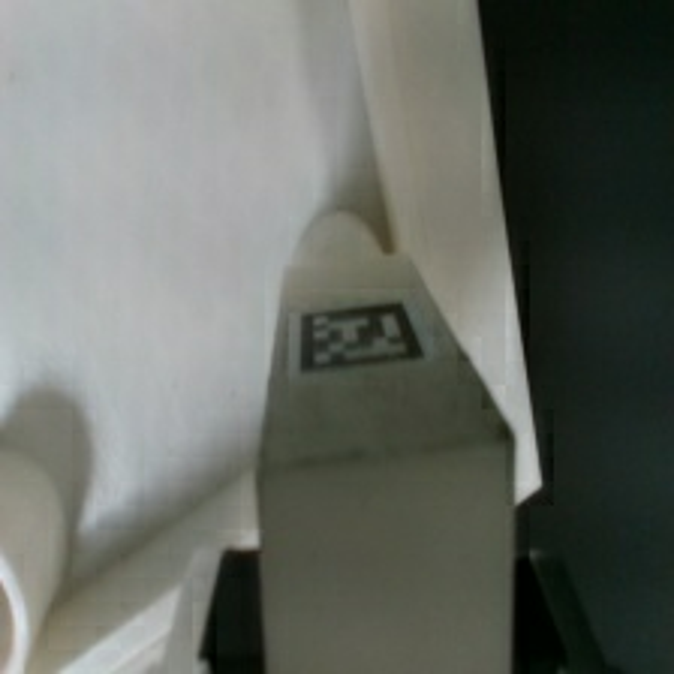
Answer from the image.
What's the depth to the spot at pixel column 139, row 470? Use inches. The depth is 6.2 inches.
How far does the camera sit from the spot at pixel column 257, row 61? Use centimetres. Maybe 13.8 centimetres.
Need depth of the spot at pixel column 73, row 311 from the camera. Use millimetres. Looks like 146 millimetres.
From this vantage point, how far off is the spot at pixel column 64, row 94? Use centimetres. About 13.5 centimetres.
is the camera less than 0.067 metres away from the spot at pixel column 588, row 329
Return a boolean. false
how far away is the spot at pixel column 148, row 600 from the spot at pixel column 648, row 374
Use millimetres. Approximately 173 millimetres.
